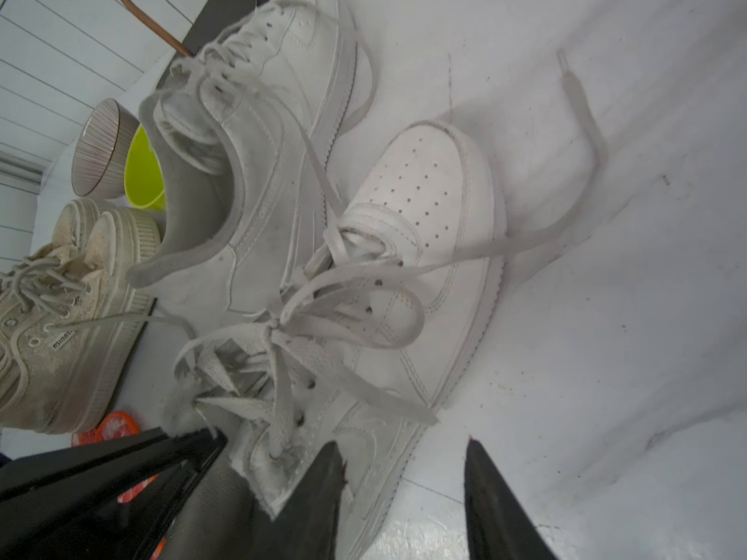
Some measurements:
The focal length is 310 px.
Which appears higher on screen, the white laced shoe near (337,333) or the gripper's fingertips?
The white laced shoe near (337,333) is higher in the picture.

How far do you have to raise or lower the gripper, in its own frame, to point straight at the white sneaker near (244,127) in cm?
Just 8.1 centimetres up.

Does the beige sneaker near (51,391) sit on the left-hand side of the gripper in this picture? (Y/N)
Y

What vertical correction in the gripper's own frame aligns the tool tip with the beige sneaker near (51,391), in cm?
You'd move 15.6 centimetres down.

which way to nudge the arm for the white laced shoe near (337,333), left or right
From what I can see, left.

